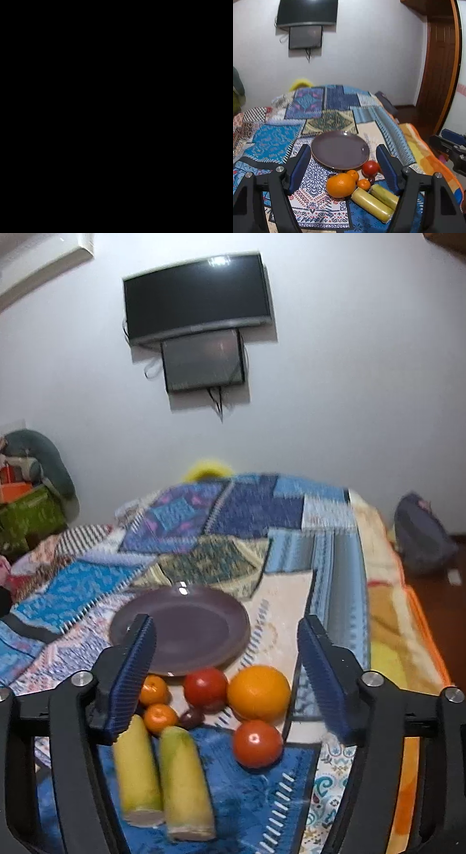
Along the camera's viewing axis, the empty purple plate located at 340,149 is 383 mm out.
Straight-line distance, the spot at 277,66 to the red tomato located at 370,168: 1465 mm.
From where the picture was taken, the patchwork quilt located at 313,114 is about 579 mm away.
